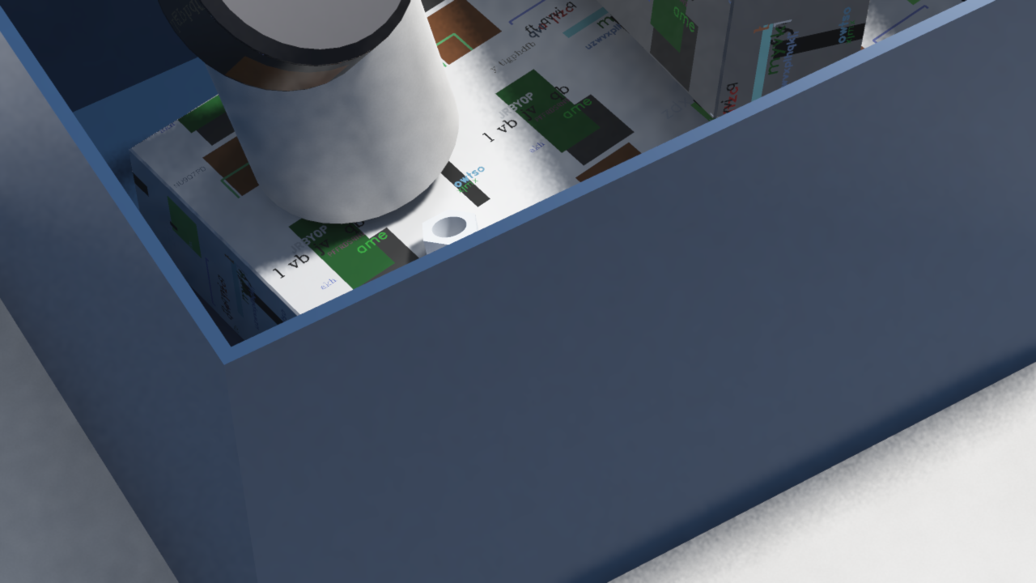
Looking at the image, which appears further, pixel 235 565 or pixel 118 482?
pixel 118 482

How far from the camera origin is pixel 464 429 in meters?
1.041

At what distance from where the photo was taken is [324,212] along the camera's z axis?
1179 millimetres

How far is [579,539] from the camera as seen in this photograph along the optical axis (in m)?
1.129

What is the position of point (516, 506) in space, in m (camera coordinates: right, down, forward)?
(0.000, 0.071, 1.091)

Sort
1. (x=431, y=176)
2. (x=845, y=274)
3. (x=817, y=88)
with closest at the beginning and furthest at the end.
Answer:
(x=817, y=88) < (x=845, y=274) < (x=431, y=176)

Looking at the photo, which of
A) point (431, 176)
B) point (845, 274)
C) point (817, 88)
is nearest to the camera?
point (817, 88)

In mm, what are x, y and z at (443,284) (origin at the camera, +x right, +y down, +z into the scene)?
(-22, -2, 979)

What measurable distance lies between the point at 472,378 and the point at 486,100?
8.79 inches

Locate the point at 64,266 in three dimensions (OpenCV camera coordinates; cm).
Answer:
(-15.2, -0.8, 110.3)

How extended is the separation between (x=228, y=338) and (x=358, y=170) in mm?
105

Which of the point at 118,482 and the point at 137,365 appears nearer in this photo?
the point at 137,365

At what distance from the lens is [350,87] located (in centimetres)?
112.4

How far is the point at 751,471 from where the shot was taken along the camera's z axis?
116.0cm

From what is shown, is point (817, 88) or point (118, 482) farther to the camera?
point (118, 482)

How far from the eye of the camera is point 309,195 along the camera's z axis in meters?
1.172

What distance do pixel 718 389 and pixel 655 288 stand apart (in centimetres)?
7.7

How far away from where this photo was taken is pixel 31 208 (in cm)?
111.0

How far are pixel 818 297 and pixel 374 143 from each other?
0.168 metres

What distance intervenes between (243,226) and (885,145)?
0.841ft

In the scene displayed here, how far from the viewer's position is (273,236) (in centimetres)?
118.6

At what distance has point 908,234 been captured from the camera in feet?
3.616

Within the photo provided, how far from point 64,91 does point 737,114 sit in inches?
14.76
